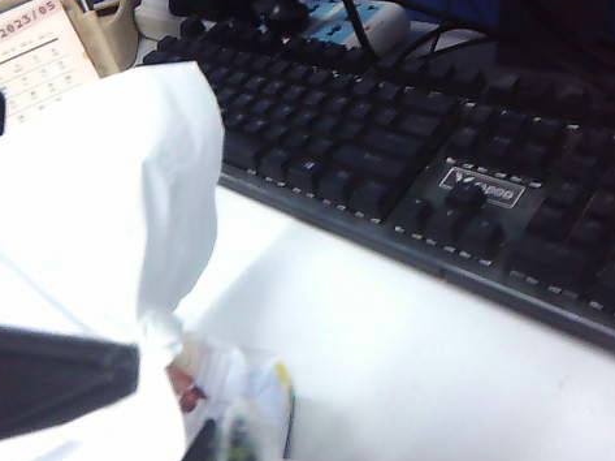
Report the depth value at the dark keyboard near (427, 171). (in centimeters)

33.4 centimeters

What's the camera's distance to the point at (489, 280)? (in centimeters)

29.2 centimeters

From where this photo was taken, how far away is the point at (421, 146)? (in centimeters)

33.7 centimeters

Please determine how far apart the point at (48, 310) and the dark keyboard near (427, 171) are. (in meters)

0.236 meters

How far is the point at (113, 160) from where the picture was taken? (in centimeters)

15.3 centimeters

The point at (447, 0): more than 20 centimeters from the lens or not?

Yes

